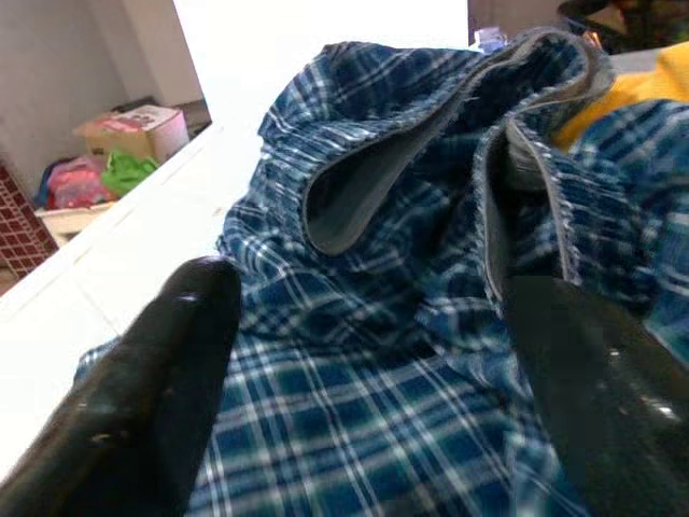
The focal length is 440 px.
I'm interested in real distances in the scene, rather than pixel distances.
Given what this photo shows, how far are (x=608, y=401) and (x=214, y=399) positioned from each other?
0.066 m

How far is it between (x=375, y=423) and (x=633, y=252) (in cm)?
9.5

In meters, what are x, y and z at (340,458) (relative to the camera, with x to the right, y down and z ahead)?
(-0.002, 0.059, 0.128)

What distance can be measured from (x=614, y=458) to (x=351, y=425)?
85 mm

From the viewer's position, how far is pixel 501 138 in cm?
15.3

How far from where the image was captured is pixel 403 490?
119 millimetres

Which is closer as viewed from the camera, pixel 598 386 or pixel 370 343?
pixel 598 386

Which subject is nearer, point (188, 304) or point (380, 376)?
point (188, 304)

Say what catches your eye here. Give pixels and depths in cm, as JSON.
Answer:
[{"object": "cloth", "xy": [409, 215], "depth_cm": 17.1}]

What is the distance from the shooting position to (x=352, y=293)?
159 millimetres

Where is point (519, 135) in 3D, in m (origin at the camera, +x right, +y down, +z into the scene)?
(0.058, -0.041, 0.147)

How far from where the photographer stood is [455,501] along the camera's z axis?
11.5 centimetres

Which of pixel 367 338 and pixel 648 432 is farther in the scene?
pixel 367 338

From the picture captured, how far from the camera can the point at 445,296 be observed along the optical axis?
15.8 centimetres

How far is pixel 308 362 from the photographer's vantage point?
0.150 m

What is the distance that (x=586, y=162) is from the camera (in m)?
0.159

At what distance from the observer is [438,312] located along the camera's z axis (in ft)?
0.508
